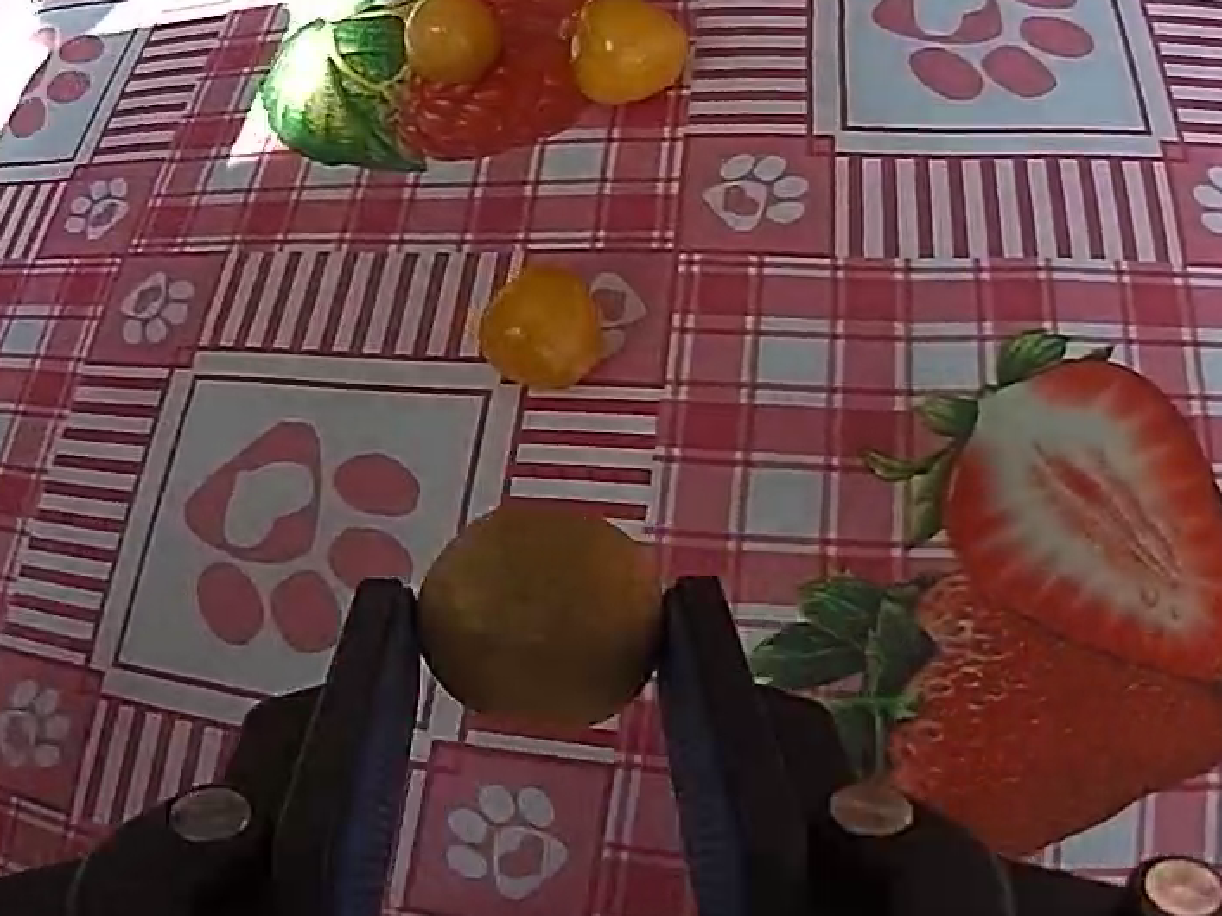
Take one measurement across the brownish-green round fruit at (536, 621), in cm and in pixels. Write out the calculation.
True size ≈ 2.5 cm
Edge pixels: (520, 719), (555, 506)
Apparent size = √((555 − 520)² + (719 − 506)²) = 216 px
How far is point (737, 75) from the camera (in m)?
0.215
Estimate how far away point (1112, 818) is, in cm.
13.1
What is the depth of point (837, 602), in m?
0.160
